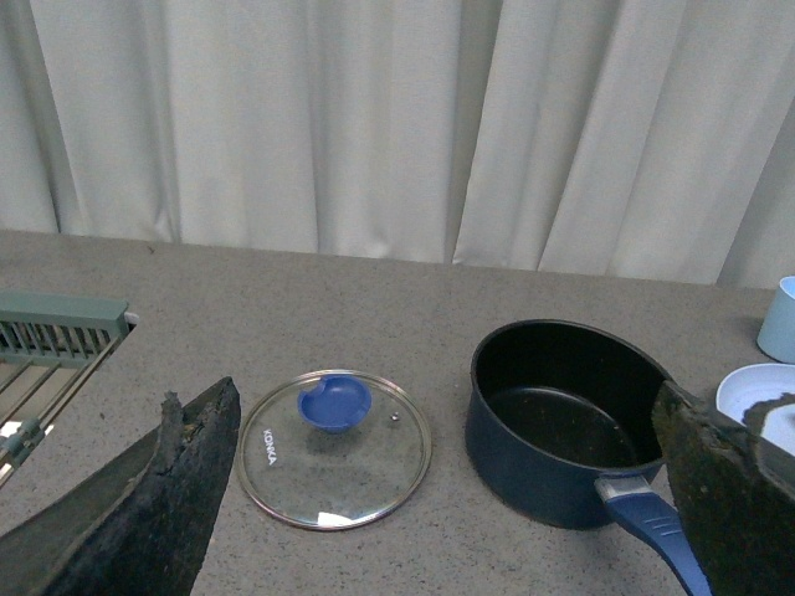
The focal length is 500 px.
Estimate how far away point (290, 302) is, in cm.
62.4
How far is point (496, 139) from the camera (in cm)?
60.8
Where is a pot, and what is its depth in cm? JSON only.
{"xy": [562, 440], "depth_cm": 45.5}
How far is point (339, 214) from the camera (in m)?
0.707
